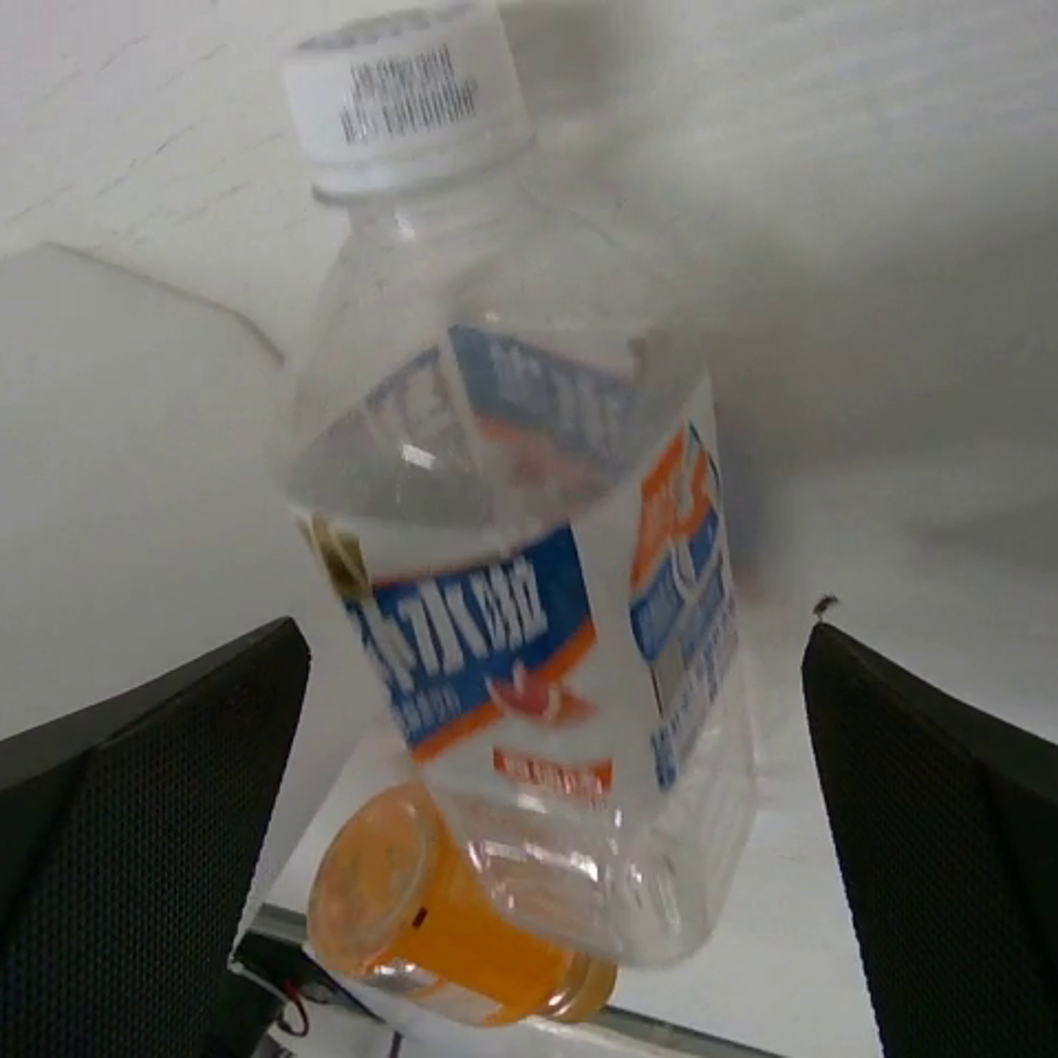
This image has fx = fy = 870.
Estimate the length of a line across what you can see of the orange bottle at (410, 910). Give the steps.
Real span ≈ 9.0 cm
Edge pixels: (334, 839), (524, 1017)
Span in pixels = √((524 - 334)² + (1017 - 839)²) = 260 px
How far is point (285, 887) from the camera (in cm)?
52.6
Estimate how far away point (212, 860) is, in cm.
11.3
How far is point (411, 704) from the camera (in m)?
0.160
